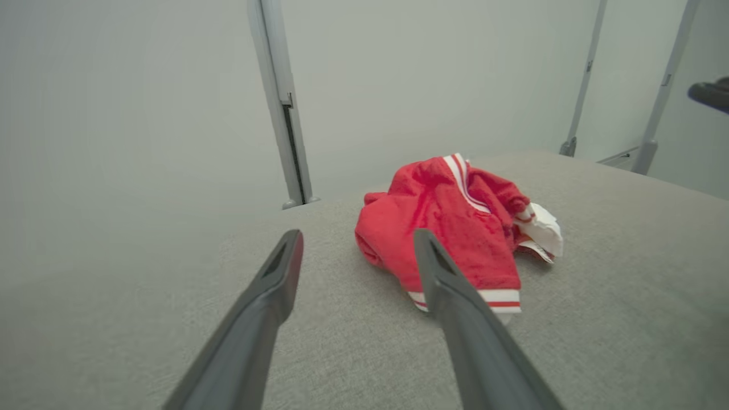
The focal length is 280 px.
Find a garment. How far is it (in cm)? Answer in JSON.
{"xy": [449, 198], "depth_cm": 23.1}
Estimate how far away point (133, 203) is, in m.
0.59
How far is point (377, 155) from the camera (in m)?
0.76
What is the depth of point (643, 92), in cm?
105.9
